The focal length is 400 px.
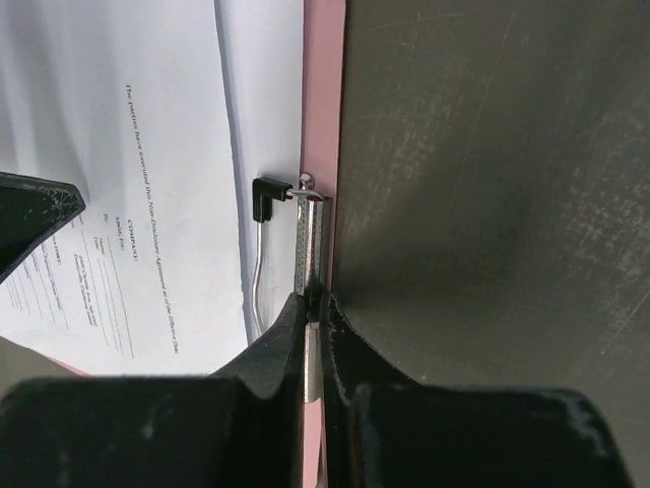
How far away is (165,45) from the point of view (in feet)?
0.467

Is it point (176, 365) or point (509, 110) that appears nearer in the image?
point (509, 110)

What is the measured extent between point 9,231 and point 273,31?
0.130m

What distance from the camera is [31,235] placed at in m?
0.165

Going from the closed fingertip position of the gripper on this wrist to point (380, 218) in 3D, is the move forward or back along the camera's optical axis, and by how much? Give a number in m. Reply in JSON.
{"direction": "back", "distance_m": 0.019}

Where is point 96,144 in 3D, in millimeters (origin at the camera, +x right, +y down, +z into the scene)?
(-102, -46, 177)

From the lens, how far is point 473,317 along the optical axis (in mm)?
128

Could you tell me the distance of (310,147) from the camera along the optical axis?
0.133 m

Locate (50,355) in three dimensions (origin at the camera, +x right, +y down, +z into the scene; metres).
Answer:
(-0.190, 0.075, 0.272)

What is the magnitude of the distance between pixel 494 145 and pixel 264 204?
0.078 metres

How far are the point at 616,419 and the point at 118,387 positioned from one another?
142mm

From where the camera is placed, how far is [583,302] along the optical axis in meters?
0.112

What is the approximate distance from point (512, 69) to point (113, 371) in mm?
256

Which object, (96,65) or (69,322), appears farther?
(69,322)

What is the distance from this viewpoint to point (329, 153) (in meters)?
0.130

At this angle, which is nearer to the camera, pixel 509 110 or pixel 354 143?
pixel 509 110

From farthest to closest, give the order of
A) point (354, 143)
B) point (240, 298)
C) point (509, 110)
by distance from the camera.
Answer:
point (240, 298)
point (354, 143)
point (509, 110)

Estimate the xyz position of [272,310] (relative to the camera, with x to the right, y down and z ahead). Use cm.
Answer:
(-2.1, 2.6, 16.4)

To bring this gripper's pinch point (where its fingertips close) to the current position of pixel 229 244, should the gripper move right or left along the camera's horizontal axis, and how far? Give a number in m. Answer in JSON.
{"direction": "left", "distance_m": 0.036}

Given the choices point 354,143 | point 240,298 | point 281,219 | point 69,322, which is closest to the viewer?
point 354,143

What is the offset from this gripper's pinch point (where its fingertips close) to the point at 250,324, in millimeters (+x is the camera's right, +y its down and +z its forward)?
(-29, 13, 24)

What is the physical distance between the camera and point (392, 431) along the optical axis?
1.23 inches

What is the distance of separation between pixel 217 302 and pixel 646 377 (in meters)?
0.154

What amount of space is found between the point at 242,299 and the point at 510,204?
0.363 feet

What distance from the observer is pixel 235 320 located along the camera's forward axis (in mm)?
177

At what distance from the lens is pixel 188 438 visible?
0.031m

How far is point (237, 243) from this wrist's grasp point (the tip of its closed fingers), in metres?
0.040
